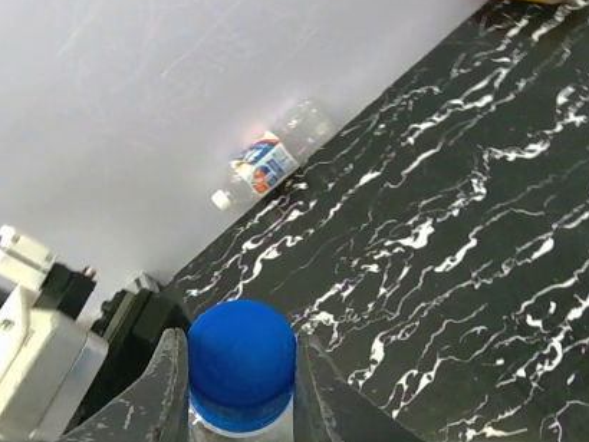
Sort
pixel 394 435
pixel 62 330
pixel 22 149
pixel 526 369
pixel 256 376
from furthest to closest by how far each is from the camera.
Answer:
pixel 22 149, pixel 526 369, pixel 62 330, pixel 256 376, pixel 394 435

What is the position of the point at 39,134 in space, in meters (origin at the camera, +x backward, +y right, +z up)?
(-0.688, -0.316, 0.108)

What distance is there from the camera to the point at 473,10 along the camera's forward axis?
81.1cm

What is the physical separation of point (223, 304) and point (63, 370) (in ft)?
0.234

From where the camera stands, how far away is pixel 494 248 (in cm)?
58.4

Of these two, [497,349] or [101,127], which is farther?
[101,127]

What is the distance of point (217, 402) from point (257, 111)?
697 mm

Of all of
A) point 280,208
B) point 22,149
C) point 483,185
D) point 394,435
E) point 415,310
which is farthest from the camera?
point 280,208

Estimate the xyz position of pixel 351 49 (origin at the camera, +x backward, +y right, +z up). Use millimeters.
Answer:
(-807, 77, 235)

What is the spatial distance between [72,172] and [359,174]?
14.80 inches

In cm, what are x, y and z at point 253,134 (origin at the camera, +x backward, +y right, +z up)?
(-81.3, -5.9, 12.2)

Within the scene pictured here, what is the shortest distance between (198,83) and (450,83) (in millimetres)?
323

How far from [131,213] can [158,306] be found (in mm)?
585

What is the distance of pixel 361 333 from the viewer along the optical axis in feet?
1.988

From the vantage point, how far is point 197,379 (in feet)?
0.416

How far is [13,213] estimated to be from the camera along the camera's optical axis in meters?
0.726

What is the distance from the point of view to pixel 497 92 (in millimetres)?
703

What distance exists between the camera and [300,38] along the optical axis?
76.7cm

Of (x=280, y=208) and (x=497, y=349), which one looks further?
(x=280, y=208)

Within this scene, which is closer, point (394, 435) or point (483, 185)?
point (394, 435)

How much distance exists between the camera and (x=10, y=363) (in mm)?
169

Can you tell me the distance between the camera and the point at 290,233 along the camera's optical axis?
0.748 meters

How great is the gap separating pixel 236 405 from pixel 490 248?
505 millimetres
